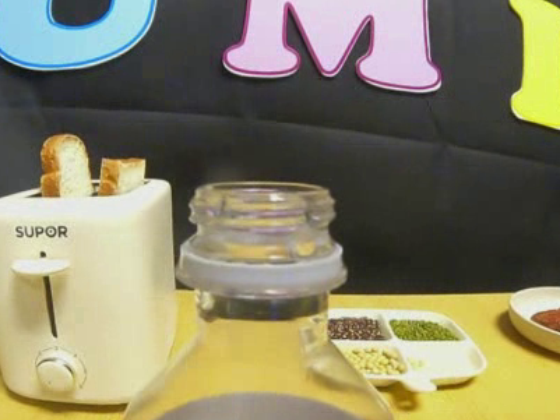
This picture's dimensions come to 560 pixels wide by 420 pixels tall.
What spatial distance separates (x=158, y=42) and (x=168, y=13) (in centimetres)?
5.6

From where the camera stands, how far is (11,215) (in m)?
0.242

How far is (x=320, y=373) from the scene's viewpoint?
90 millimetres

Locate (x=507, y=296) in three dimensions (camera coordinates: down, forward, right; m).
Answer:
(0.135, 0.581, 0.323)

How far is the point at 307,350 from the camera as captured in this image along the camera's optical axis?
9.1 centimetres

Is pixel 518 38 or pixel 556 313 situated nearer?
pixel 556 313

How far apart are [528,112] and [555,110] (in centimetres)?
7.5

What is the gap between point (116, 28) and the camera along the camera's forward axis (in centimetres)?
59.1

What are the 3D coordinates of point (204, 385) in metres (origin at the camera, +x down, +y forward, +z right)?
(0.041, 0.087, -0.015)

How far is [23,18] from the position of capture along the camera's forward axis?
0.559 m

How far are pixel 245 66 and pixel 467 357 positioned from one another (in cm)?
51.7

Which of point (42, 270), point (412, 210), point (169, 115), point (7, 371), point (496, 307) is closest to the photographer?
point (42, 270)

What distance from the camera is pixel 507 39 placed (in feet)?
2.326

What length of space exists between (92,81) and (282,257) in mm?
615

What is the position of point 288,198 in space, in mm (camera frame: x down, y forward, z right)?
(-3, 90, 2)

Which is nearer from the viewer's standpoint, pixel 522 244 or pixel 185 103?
pixel 185 103

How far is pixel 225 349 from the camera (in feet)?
0.293

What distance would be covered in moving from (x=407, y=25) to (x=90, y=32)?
0.487 m

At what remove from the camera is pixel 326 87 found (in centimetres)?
65.4

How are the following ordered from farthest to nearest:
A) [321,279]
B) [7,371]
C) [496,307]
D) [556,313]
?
[496,307], [556,313], [7,371], [321,279]

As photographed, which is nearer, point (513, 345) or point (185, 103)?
point (513, 345)

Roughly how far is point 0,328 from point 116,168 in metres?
0.154

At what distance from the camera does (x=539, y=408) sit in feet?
0.962
